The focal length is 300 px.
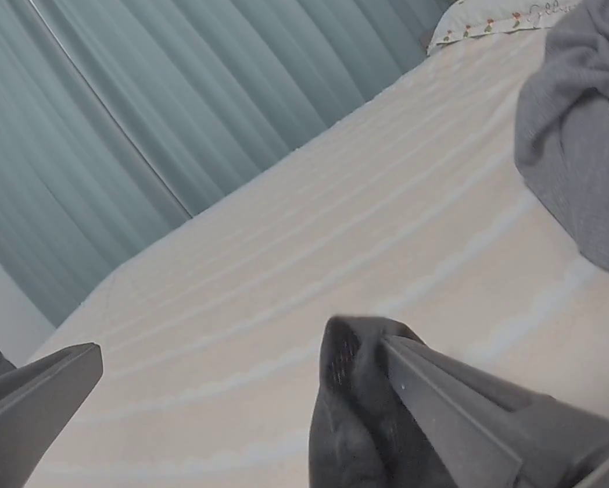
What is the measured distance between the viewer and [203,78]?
1138 millimetres

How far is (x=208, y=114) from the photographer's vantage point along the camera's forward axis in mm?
1220

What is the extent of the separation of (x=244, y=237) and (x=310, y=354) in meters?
0.36

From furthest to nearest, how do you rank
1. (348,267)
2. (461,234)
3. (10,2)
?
1. (10,2)
2. (348,267)
3. (461,234)

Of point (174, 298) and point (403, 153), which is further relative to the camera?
point (174, 298)

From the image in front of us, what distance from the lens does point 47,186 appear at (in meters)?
1.33

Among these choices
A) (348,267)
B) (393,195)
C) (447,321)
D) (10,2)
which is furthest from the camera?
(10,2)

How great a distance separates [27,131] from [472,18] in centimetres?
209.6

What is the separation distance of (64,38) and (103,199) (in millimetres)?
896

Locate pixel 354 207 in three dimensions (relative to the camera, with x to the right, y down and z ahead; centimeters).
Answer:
(6.7, -4.6, 40.1)

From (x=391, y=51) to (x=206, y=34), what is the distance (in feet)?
2.65

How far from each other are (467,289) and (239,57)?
4.180 feet

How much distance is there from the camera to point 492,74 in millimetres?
450

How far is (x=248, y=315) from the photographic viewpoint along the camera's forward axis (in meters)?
0.34

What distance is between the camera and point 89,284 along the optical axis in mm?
1673

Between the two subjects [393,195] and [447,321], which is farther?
[393,195]

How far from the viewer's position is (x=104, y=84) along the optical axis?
1.10m

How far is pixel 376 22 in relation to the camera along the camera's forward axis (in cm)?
108.3

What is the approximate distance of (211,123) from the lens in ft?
4.07

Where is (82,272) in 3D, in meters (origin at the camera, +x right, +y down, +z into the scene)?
(-1.416, 0.234, 1.624)

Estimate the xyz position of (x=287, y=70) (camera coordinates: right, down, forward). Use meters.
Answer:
(-0.047, -0.727, 1.151)

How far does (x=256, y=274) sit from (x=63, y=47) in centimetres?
159.1

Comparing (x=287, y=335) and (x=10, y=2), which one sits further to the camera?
(x=10, y=2)
